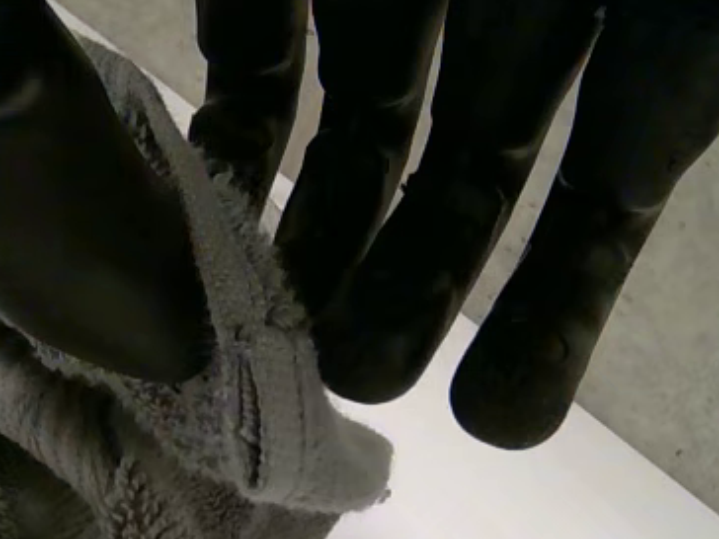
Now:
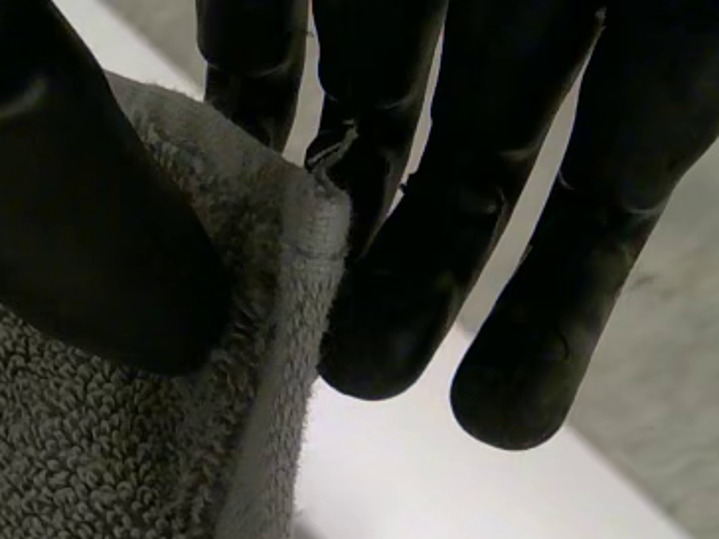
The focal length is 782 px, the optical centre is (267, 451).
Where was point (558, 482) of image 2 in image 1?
out of view
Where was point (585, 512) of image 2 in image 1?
out of view
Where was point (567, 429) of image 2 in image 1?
out of view
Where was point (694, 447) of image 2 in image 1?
out of view
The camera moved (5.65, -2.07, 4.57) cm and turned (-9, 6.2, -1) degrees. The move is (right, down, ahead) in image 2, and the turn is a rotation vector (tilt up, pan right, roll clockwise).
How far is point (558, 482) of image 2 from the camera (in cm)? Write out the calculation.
In image 1: out of view, so can't triangulate
Estimated depth ≈ 47.4 cm
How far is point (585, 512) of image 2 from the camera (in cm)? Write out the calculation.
In image 1: out of view, so can't triangulate
Estimated depth ≈ 46.6 cm
